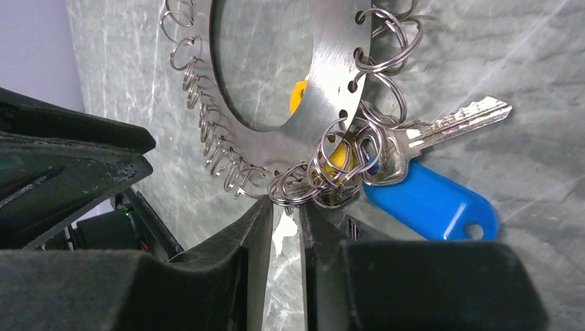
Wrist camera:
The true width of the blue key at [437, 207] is 2.2cm.
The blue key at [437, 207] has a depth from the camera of 9.9cm.
